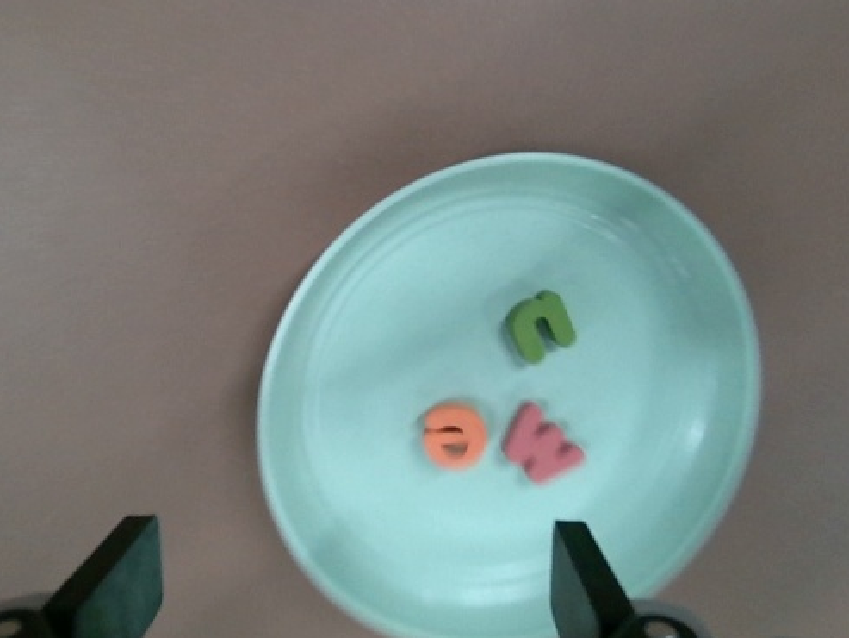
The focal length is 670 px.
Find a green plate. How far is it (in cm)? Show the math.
Location: (365, 307)
Edges: (276, 522), (739, 281)
Apparent size = √((739 − 276)² + (522 − 281)²) = 522 px
Real size ≈ 20.0 cm
Depth = focal length × real size ÷ apparent size = 670 × 20.0 ÷ 522 = 25.7 cm
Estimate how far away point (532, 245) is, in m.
0.262
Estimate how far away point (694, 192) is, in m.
0.278
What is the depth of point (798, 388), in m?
0.304
